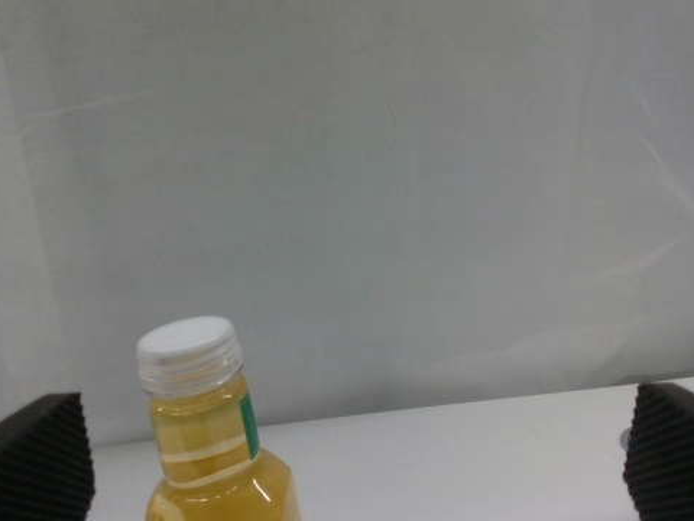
<question>For this image, determine the depth of the point at <294, 52>. A rough figure will do. Tell me briefly.</question>
<answer>51 cm from the camera.</answer>
<question>Report the depth value at the point at <55, 64>. A rough figure will do. Tell me briefly.</question>
<answer>Roughly 51 cm.</answer>
<question>Could you figure out which of the point at <480, 460> and the point at <495, 355> is farther away? Tell me briefly.</question>
<answer>The point at <495, 355>, I'd say.</answer>
<question>distance from camera to the point at <288, 65>? A rough figure will do. Tell me briefly.</question>
<answer>Roughly 52 cm from the viewpoint.</answer>
<question>Compute the norm of the vector from the point at <288, 65> to the point at <495, 355>. A rough figure will do. Tell me briefly.</question>
<answer>Just about 32 cm.</answer>
<question>How far away does the point at <25, 97> sit from the point where this was shot? A rough figure will do. Tell me briefly.</question>
<answer>Roughly 52 cm.</answer>
<question>how far the point at <55, 64> from the point at <25, 97>
A rough figure will do. Tell me briefly.</question>
<answer>Estimated: 4 cm.</answer>
<question>Please compute the straight-line distance between the point at <480, 460> and the point at <294, 52>. A rough figure will do. Tell me briefly.</question>
<answer>approx 35 cm</answer>
